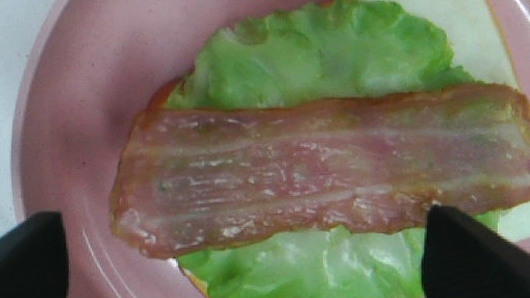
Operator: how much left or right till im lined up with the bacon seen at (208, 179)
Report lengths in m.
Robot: Left by 0.010 m.
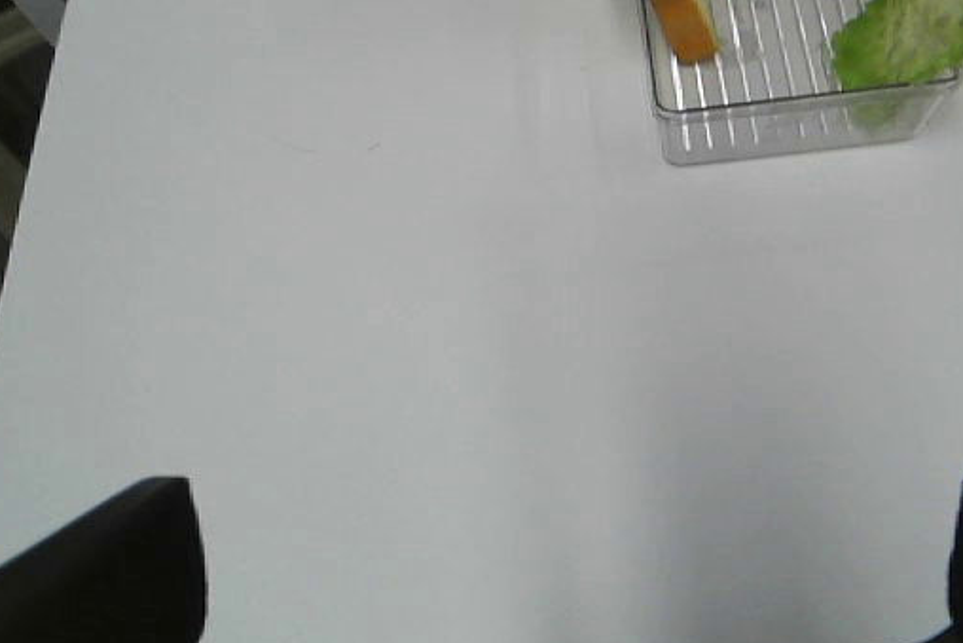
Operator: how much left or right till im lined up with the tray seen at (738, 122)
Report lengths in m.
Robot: Right by 0.076 m.
